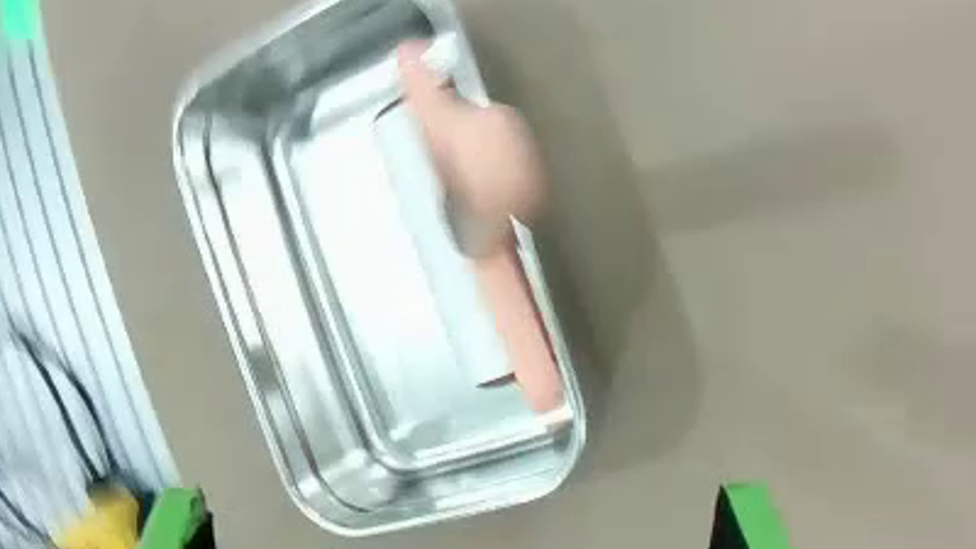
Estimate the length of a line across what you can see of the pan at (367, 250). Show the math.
Actual span ≈ 18.9 cm
Opposite edges: (291, 10), (452, 517)
Apparent span = √((452 − 291)² + (517 − 10)²) = 532 px
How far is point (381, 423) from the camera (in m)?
0.376
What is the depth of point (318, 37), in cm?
32.2
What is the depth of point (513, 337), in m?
0.287
